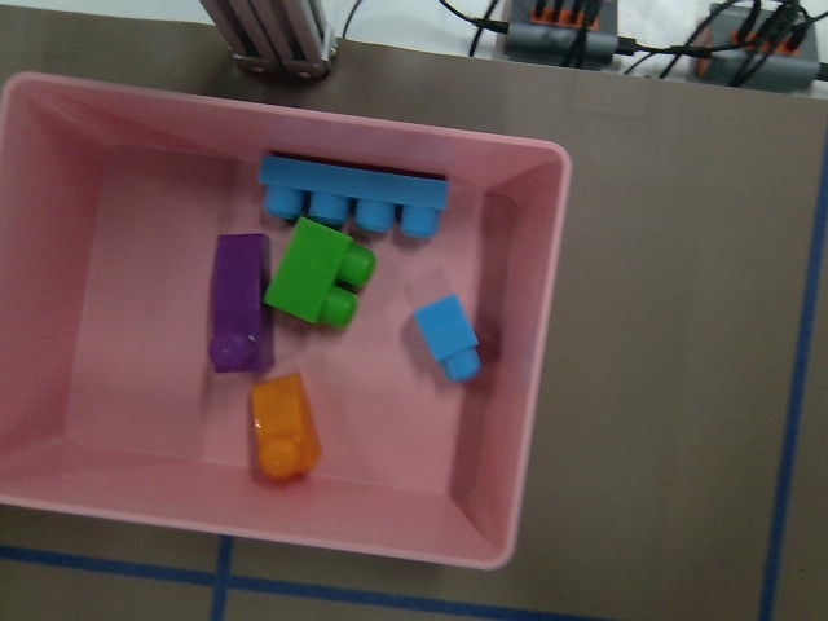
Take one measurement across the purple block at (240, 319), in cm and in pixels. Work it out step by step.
Real size ≈ 9.2 cm
Opposite edges: (237, 236), (242, 370)
Apparent size = √((242 − 237)² + (370 − 236)²) = 134 px
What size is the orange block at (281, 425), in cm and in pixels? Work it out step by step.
Real size ≈ 6.5 cm
Opposite edges: (269, 382), (295, 475)
Apparent size = √((295 − 269)² + (475 − 382)²) = 97 px
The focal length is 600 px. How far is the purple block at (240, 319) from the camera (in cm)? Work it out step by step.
Depth = focal length × real size / apparent size = 600 × 9.2 / 134 = 41.2 cm
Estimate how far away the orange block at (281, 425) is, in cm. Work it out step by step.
Depth = focal length × real size / apparent size = 600 × 6.5 / 97 = 40.2 cm
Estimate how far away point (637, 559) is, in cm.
42.9
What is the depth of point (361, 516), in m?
0.371
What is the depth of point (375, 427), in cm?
42.9
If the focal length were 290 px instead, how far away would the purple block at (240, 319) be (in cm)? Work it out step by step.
Depth = focal length × real size / apparent size = 290 × 9.2 / 134 = 19.9 cm
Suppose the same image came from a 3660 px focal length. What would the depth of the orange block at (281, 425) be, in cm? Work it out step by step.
Depth = focal length × real size / apparent size = 3660 × 6.5 / 97 = 245.3 cm
